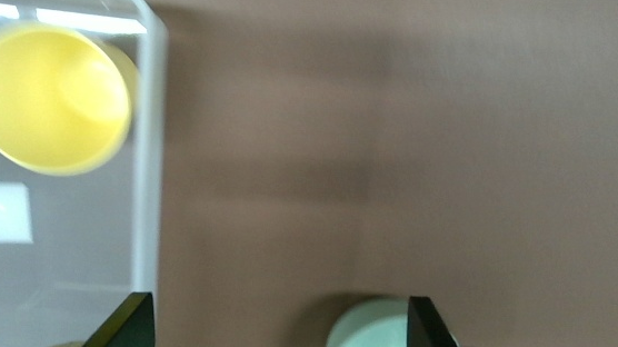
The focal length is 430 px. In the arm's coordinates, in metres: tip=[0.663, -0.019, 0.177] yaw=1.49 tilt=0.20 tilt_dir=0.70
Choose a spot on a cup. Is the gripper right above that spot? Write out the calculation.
Cup: at (50, 91)
Spot straight below the gripper: (263, 186)
Error right in the picture ~ -0.133 m
Error up in the picture ~ 0.079 m
Picture right, in the arm's axes = (cos(yaw), sin(yaw)) = (cos(1.49), sin(1.49)) = (0.081, 0.997)
Picture up, in the arm's axes = (-sin(yaw), cos(yaw)) = (-0.997, 0.081)
Move = error right * picture right + error up * picture up = -0.133 * (0.081, 0.997) + 0.079 * (-0.997, 0.081) = (-0.090, -0.126) m
Goal = tip + move = (0.663, -0.019) + (-0.090, -0.126) = (0.573, -0.145) m
Length of the move = sqrt((-0.090)**2 + (-0.126)**2) = 0.155 m
Lined up (within 0.02 m)? 0.155 >= 0.02, so no
